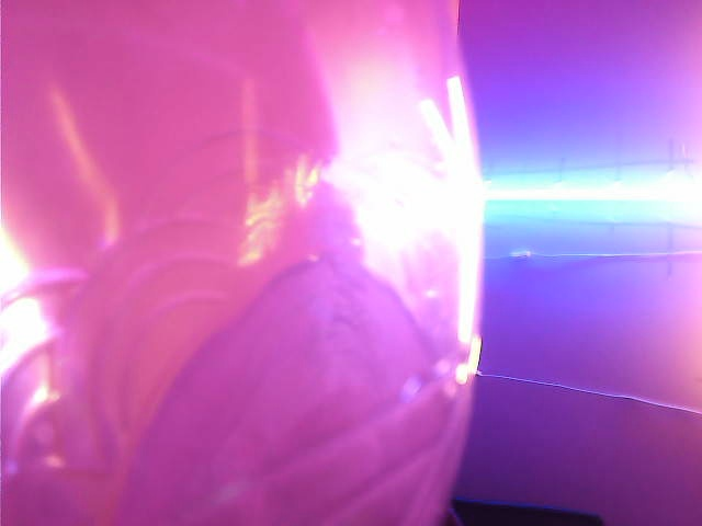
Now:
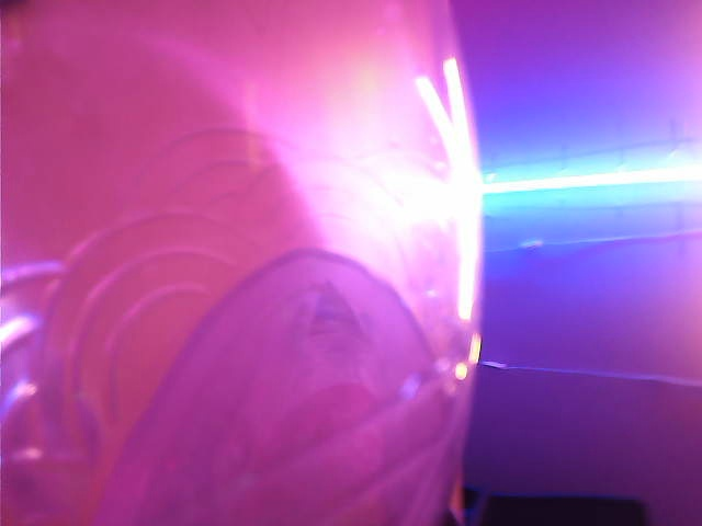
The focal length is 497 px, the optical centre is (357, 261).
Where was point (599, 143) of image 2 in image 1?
[596, 158]
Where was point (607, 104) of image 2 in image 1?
[606, 120]
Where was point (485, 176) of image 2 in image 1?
[484, 183]
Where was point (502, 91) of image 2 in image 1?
[504, 100]
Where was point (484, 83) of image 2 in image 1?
[486, 91]
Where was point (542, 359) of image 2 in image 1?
[525, 370]
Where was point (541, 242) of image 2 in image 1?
[532, 253]
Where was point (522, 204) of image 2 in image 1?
[516, 214]
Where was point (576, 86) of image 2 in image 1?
[577, 99]
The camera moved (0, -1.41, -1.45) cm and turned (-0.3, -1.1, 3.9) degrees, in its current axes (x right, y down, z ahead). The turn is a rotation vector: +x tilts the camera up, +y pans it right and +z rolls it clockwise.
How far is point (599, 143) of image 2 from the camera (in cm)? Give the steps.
Match in image 1: (596, 158)
Lens distortion: small
Without the rotation = (596, 158) rotated by (0.3, 1.1, -3.9) degrees = (600, 138)
Parallax in y = 138 − 143 = -5 px, too small to triangulate
Depth ≈ 160.4 cm
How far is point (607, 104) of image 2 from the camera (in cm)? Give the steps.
Match in image 1: (606, 120)
Lens distortion: small
Without the rotation = (606, 120) rotated by (0.3, 1.1, -3.9) degrees = (608, 99)
Parallax in y = 99 − 104 = -5 px, too small to triangulate
Depth ≈ 159.6 cm
